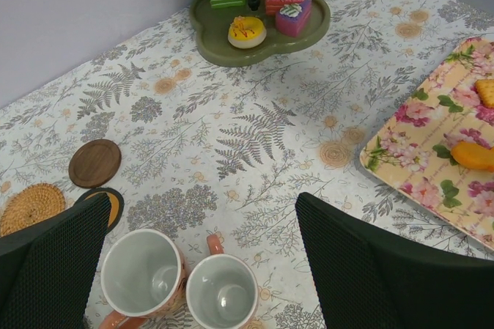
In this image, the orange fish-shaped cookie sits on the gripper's right.
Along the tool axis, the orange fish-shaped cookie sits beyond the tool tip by 15.6 cm.
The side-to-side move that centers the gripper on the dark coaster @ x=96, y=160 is 18.0 cm to the left.
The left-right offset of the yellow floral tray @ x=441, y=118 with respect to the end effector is 32.1 cm to the right.
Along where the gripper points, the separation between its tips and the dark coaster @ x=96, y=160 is 24.0 cm.
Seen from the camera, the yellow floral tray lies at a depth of 42.8 cm.
